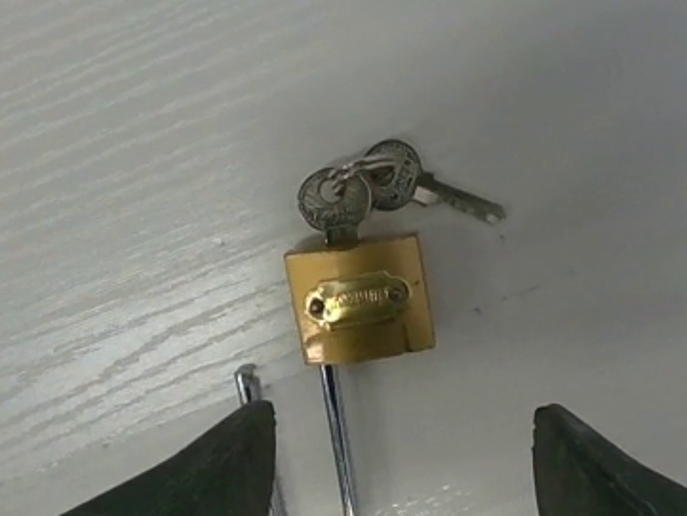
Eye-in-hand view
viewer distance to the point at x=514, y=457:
0.176 m
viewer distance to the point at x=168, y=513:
0.089 m
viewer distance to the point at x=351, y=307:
0.162 m
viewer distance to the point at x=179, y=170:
0.173 m
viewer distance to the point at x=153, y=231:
0.175 m
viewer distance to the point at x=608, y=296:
0.168 m
